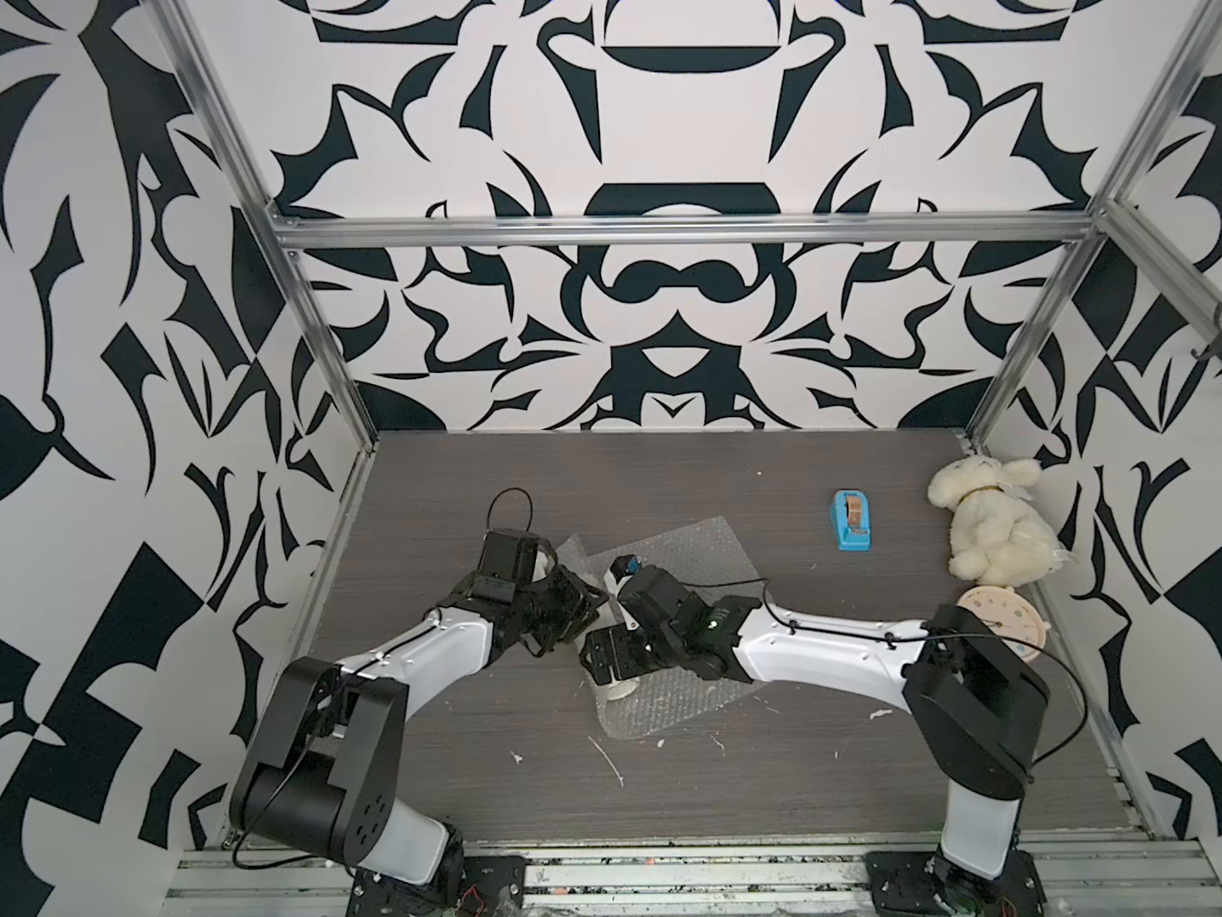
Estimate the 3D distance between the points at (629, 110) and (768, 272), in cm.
32.3
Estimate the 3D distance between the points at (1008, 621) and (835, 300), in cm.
56.6
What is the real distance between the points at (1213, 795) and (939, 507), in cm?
50.3
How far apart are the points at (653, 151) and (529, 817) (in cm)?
89.7
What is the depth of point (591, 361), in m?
1.145
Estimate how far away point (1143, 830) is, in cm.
82.5
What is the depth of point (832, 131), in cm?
85.8
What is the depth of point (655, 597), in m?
0.676
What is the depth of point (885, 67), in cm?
80.0
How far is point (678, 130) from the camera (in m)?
0.858
